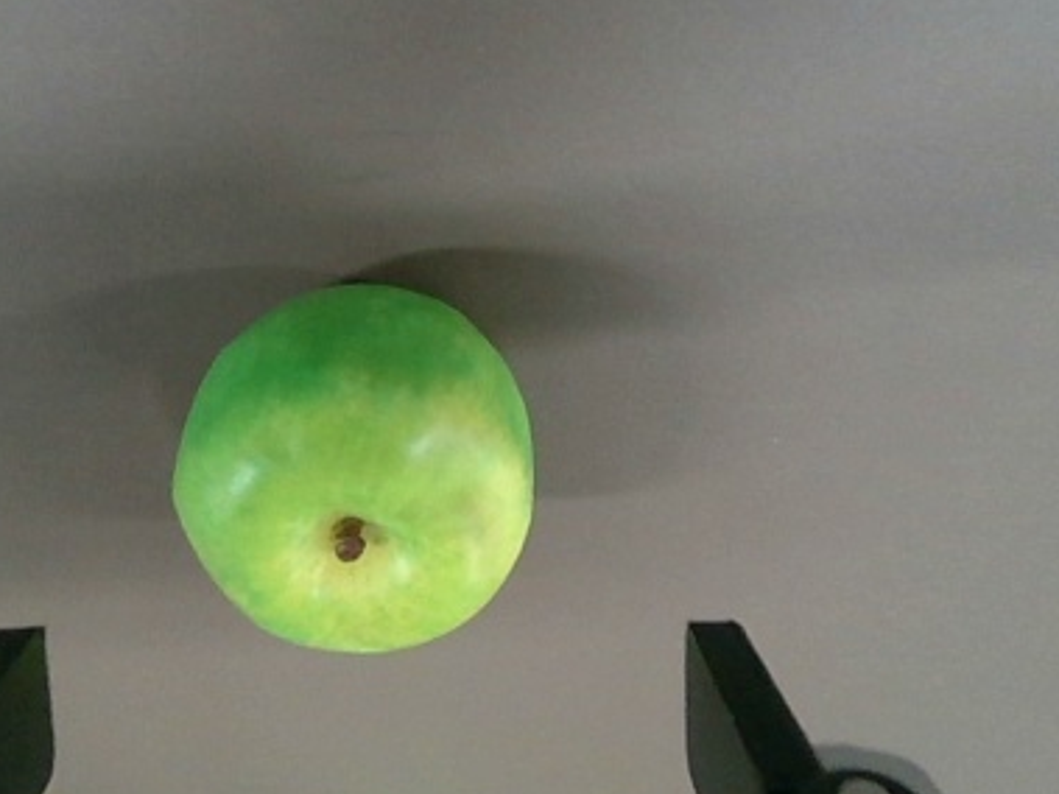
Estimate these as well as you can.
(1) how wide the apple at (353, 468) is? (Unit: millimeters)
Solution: around 82 mm
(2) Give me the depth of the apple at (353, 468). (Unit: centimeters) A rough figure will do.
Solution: around 22 cm
